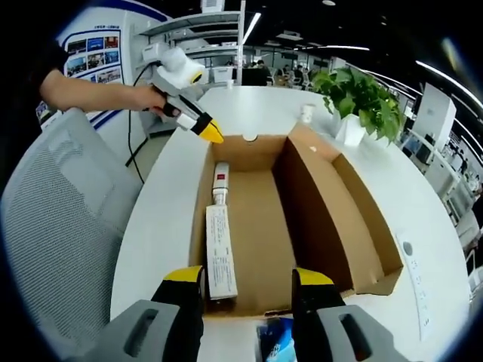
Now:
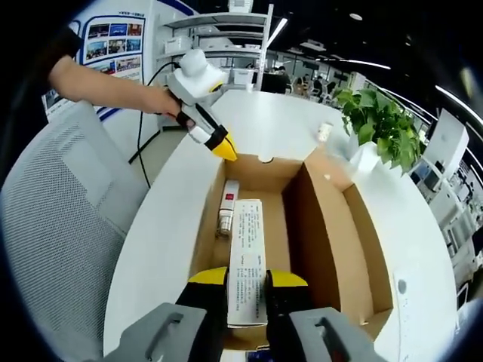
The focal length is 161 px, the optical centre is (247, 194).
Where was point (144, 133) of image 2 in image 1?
[134, 140]
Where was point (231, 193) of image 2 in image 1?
[222, 173]
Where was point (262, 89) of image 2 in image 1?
[243, 83]
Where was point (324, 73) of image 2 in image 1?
[303, 62]
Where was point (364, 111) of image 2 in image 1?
[342, 87]
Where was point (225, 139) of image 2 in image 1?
[210, 124]
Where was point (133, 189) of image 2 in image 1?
[129, 188]
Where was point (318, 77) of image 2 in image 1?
[298, 66]
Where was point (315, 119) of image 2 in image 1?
[296, 103]
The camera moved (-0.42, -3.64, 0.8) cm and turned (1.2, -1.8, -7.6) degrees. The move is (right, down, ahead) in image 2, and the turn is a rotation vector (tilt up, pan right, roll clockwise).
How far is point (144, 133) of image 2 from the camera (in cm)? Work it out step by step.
Match in image 1: (134, 140)
Lens distortion: too large to triangulate
Depth by eye ~ 171.1 cm
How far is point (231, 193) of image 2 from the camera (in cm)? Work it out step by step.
Match in image 1: (222, 173)
Lens distortion: small
Without the rotation = (222, 173) rotated by (-1.2, 1.8, 7.6) degrees = (230, 174)
Shift in y = 174 - 193 = -19 px
Pixels from centre = 174 - 194 = -20 px
Depth = (focal length * move down - pixels from centre * move ahead) / shift = (161 * (-3.64) - (-20) * 0.8) / (-19) = (-586.04 - (-16)) / (-19) = -570.04 / (-19) = 30.0 cm
